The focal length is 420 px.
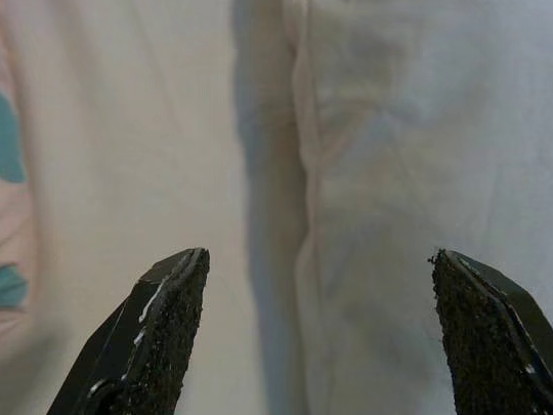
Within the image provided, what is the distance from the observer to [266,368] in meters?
0.22

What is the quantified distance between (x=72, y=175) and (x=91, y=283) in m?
0.06

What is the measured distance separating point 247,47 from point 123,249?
0.18 meters

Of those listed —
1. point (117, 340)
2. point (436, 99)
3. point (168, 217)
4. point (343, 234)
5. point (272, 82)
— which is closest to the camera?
point (117, 340)

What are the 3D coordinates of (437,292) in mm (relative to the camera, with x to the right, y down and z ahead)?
(42, 22, 110)

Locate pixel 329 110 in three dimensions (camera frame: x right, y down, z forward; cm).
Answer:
(2.9, -5.3, 22.9)

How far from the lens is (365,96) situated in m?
0.19

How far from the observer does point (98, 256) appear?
21.7 cm

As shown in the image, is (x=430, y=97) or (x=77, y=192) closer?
(x=430, y=97)

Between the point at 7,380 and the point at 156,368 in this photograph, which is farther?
the point at 7,380

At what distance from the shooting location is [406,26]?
6.92 inches

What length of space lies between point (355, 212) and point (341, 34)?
0.10 metres

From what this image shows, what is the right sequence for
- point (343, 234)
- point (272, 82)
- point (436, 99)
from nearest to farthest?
point (436, 99), point (343, 234), point (272, 82)

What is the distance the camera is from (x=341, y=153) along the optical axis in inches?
8.18

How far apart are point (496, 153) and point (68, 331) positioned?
0.20 metres

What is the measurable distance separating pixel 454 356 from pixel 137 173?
0.20 meters

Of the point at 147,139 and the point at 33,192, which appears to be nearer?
the point at 33,192

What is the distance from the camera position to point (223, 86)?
0.29 metres

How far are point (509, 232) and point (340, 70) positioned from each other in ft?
0.38

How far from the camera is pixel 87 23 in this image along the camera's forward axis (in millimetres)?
288

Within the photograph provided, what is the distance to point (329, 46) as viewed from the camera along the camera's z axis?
230mm

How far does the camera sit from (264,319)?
227 millimetres

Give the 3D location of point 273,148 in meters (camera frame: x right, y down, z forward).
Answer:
(-0.002, -0.040, 0.281)
